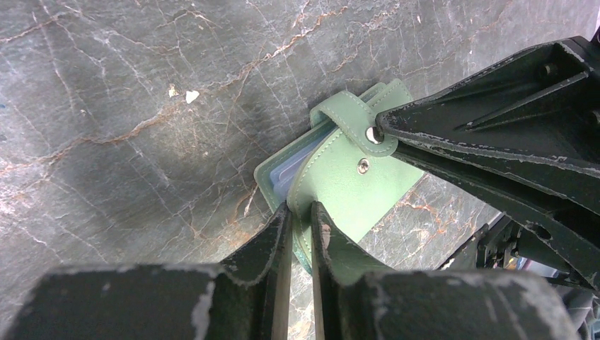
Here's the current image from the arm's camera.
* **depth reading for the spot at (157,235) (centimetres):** 12.9
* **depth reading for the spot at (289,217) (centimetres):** 12.3
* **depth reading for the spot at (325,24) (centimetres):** 15.9
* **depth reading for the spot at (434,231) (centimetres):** 27.9
